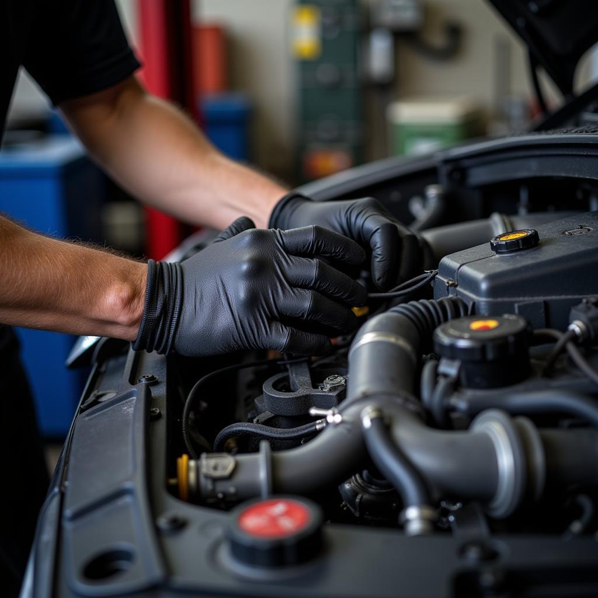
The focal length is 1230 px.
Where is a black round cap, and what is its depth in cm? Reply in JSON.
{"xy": [275, 531], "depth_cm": 80.6}
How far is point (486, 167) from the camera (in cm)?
141.3
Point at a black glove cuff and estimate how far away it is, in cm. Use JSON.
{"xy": [160, 307], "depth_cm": 113.7}
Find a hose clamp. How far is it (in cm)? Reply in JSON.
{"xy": [504, 460], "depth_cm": 84.6}
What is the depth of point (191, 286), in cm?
114.3
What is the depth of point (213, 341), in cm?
113.1
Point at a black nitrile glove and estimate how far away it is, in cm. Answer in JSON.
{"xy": [253, 293], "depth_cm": 111.3}
